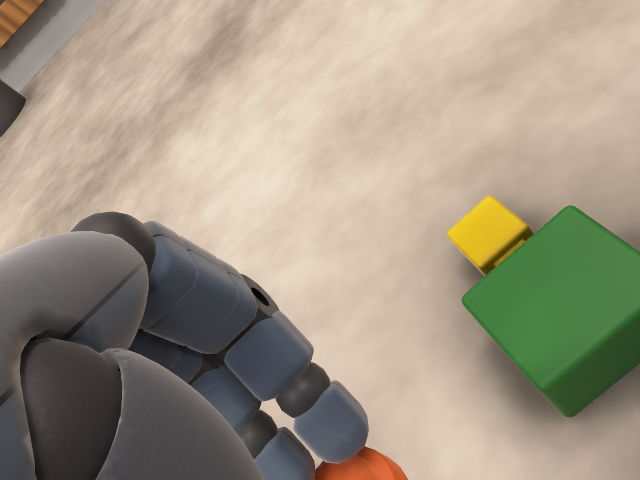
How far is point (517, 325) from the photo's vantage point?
0.199 metres

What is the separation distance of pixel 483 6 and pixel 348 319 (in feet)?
0.719

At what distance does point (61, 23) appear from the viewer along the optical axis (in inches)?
70.51

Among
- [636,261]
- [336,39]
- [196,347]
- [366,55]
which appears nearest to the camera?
[196,347]

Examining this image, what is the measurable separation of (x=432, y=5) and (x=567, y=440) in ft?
1.006

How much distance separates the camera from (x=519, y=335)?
0.645 ft

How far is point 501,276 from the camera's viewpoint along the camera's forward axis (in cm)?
21.3

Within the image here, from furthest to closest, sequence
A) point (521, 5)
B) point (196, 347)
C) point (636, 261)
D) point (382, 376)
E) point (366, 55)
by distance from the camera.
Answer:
point (366, 55)
point (521, 5)
point (382, 376)
point (636, 261)
point (196, 347)

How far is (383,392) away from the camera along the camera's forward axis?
0.834 feet

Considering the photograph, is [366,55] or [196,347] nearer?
[196,347]

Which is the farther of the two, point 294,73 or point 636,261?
point 294,73

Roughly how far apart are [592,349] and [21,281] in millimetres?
165

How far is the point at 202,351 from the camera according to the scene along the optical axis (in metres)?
0.138

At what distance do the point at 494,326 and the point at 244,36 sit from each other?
1.532 feet

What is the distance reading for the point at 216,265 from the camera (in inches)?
5.32

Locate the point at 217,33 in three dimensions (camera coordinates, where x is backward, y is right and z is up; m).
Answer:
(-0.636, -0.113, 0.228)

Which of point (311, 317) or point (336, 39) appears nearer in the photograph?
point (311, 317)

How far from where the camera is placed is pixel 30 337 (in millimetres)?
69

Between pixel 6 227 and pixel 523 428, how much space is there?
27.72 inches

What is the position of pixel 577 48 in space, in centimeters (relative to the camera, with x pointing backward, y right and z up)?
(-29.4, 13.1, 9.8)

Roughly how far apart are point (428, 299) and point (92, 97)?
69.5 centimetres

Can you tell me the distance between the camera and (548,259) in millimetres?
205

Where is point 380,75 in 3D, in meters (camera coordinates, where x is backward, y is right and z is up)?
(-0.392, 0.041, 0.112)
